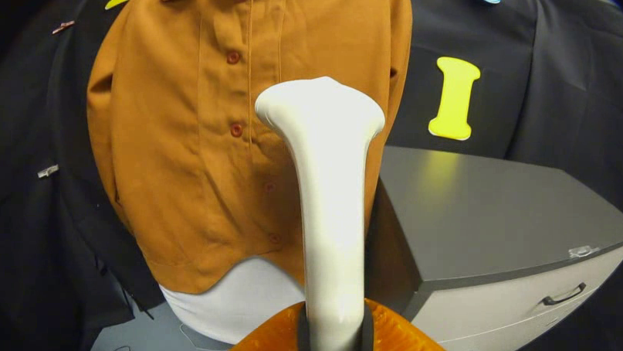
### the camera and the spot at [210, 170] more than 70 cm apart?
no

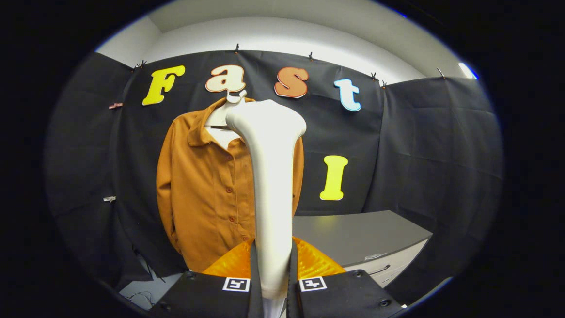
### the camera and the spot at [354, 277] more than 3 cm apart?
yes

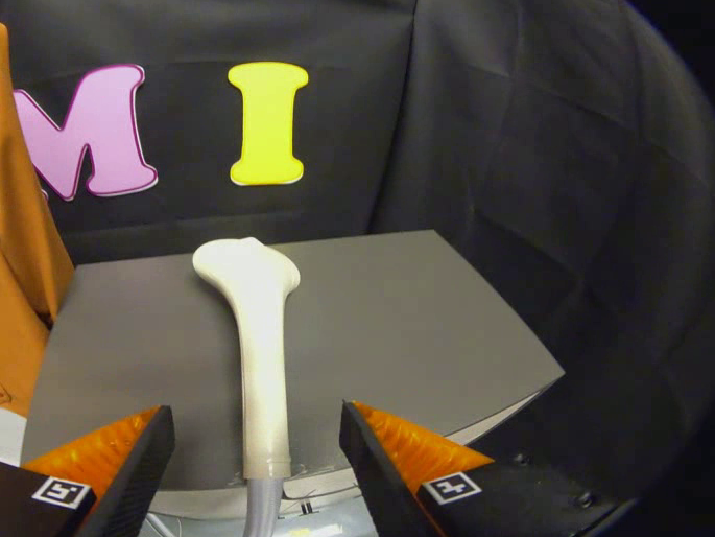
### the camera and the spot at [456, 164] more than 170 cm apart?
no

